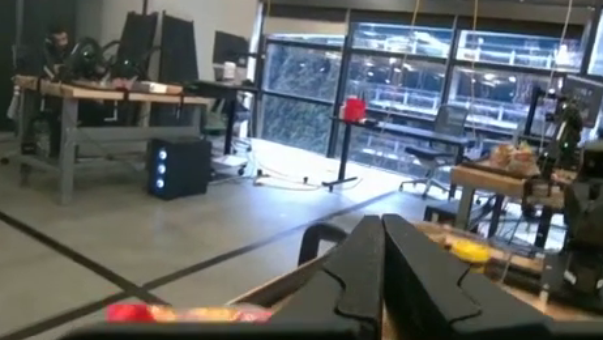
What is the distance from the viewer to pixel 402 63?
515.5cm

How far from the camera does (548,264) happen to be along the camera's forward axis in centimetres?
74.9

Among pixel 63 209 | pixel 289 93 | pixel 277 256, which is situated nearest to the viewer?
pixel 277 256

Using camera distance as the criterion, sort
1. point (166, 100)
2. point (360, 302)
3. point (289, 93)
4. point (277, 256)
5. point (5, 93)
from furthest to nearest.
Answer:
point (289, 93) > point (5, 93) > point (166, 100) > point (277, 256) > point (360, 302)

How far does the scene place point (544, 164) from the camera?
1.952 m

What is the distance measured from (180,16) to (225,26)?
644 mm

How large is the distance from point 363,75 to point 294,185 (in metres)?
1.727

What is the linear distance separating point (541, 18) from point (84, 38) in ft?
14.858

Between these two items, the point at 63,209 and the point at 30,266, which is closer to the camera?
the point at 30,266

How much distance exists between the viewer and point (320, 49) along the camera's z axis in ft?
18.530

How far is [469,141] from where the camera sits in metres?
4.472

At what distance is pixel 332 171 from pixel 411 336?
540.8 cm

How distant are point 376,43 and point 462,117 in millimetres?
1455

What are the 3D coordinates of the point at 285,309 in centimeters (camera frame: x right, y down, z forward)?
(-0.2, 2.0, 6.3)

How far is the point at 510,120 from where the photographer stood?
15.054 ft

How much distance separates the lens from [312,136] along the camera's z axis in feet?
18.994

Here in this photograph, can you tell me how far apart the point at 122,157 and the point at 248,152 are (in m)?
1.995

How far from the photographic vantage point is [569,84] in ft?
9.196

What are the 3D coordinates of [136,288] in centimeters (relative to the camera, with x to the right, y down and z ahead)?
(-86.0, 62.0, 234.4)

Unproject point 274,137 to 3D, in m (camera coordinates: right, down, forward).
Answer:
(-0.363, -0.459, 6.088)

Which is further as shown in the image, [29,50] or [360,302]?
[29,50]

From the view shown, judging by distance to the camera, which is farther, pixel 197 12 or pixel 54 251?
pixel 197 12

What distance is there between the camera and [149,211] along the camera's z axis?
11.551 ft
